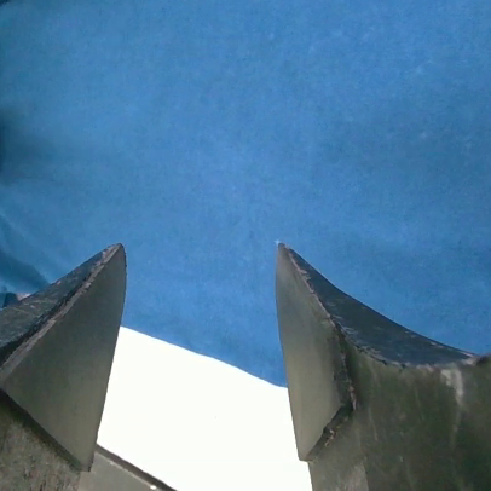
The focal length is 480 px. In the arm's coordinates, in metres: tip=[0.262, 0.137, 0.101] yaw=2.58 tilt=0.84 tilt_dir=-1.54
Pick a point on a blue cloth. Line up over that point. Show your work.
Blue cloth: at (198, 88)
Going straight down, the gripper lands at: (306, 204)
Gap right in the picture ≈ -0.059 m
Gap up in the picture ≈ 0.053 m
Picture right, in the arm's axes = (cos(yaw), sin(yaw)) = (cos(2.58), sin(2.58)) = (-0.846, 0.533)
Picture up, in the arm's axes = (-sin(yaw), cos(yaw)) = (-0.533, -0.846)
Move = gap right · picture right + gap up · picture up = -0.059 · (-0.846, 0.533) + 0.053 · (-0.533, -0.846) = (0.022, -0.076) m
New position = tip + move = (0.262, 0.137) + (0.022, -0.076) = (0.284, 0.061) m
Distance to move = √(0.022² + (-0.076)²) = 0.079 m
Lined up before moving (within 0.02 m)? 0.079 ≥ 0.02, so no
